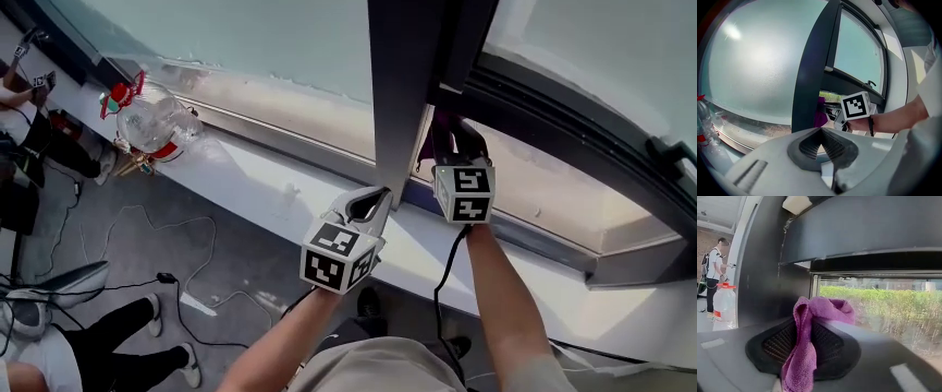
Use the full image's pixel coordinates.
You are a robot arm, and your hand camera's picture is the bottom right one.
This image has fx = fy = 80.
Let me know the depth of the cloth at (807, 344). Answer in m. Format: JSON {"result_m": 0.108}
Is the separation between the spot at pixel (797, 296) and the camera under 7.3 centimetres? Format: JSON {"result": false}
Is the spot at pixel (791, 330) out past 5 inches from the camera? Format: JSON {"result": false}
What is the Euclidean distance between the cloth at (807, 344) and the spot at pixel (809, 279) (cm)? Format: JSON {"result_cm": 10.9}
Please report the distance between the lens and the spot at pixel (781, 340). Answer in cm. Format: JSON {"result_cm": 7.7}
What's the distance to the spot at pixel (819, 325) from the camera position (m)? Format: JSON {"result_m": 0.093}
